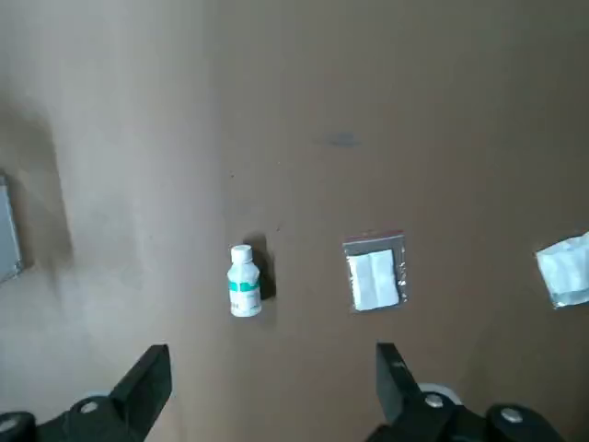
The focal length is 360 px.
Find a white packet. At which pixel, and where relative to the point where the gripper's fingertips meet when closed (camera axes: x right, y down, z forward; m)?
[563,269], offset (0.416, 0.016, 0.381)

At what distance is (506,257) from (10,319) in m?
0.786

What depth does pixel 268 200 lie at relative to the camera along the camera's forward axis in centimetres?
52.2

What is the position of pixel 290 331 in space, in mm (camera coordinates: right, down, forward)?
(-9, 175, 571)

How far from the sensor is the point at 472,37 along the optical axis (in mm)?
471

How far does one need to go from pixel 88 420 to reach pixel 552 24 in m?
0.627

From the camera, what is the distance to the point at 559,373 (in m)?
0.589

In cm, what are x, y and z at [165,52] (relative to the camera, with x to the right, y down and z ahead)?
(-17.5, -22.9, 47.4)

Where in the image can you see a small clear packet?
(375,279)

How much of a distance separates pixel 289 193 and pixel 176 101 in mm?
202

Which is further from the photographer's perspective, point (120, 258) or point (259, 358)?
point (259, 358)

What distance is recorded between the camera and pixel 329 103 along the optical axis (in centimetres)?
49.0

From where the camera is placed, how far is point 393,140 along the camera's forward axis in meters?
0.502

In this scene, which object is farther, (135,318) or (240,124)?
(135,318)

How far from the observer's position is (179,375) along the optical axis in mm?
589

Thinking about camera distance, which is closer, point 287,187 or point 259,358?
point 287,187

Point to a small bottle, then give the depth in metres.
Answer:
(244, 283), 0.506 metres

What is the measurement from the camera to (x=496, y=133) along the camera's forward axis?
19.67 inches

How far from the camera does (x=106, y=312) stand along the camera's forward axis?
56.3 centimetres

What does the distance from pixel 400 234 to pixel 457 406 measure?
1.489 ft
